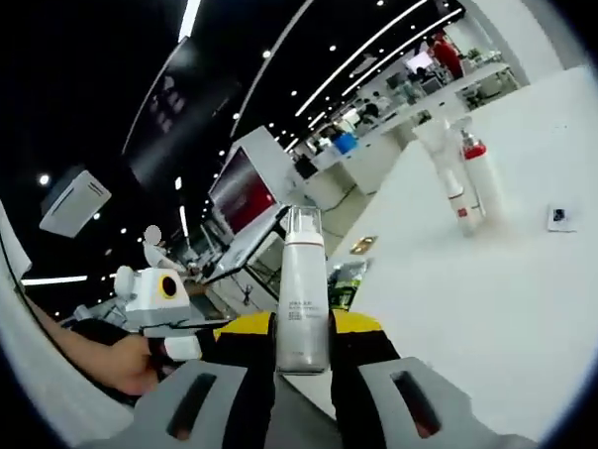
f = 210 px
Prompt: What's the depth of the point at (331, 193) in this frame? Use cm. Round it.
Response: 389 cm

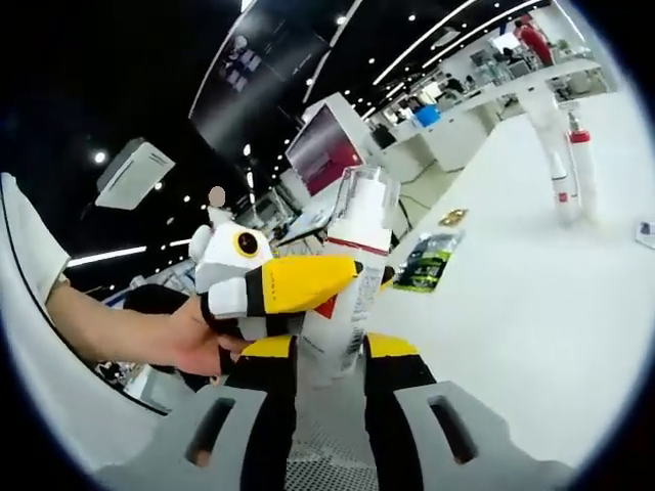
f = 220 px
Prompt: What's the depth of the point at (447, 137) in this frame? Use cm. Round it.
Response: 227 cm

